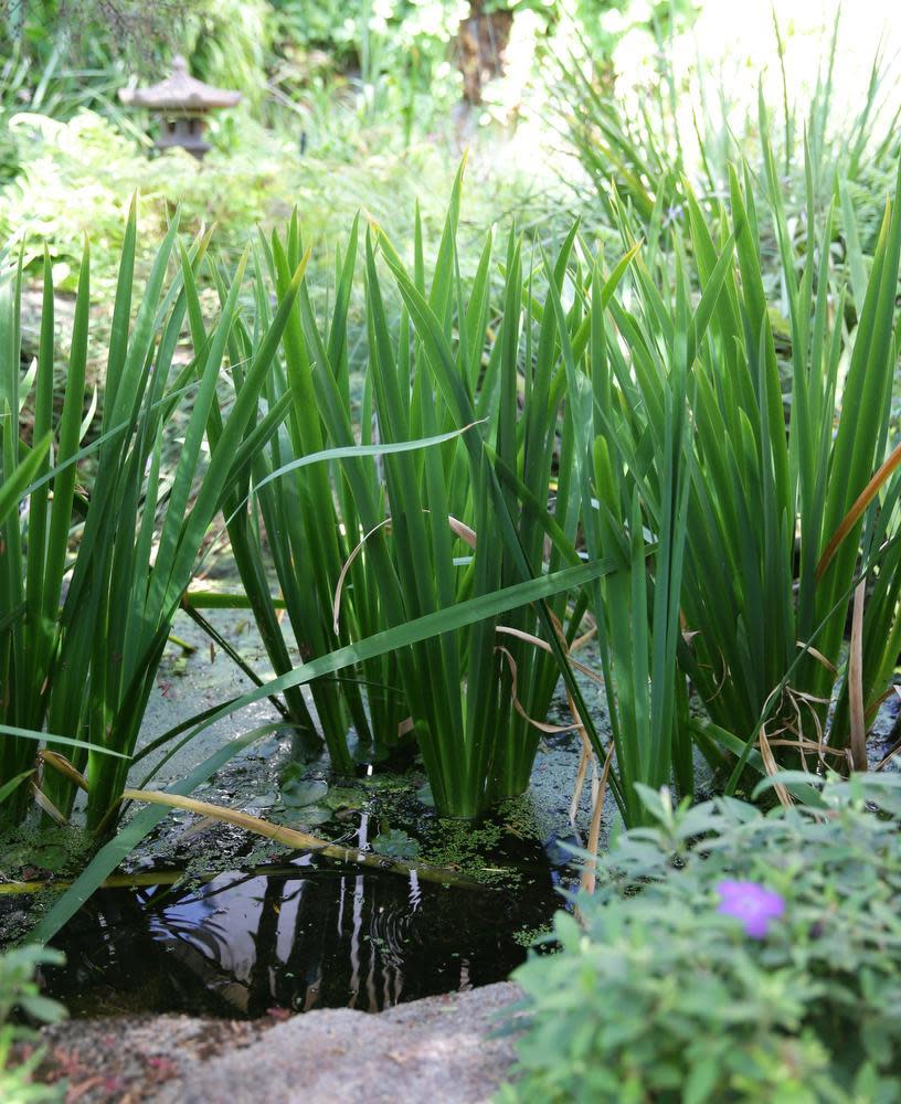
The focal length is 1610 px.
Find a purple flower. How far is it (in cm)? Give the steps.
Pixel: (750, 905)
Endpoints: (717, 887), (775, 919)
Span in pixels = sqrt((775 - 717)**2 + (919 - 887)**2) = 66 px
True span ~ 5.2 cm
Distance = focal length * true span / span in pixels = 1610 * 5.2 / 66 = 126.8 cm
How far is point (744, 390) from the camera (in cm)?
176.5
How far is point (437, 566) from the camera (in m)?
1.81
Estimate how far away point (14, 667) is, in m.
1.78
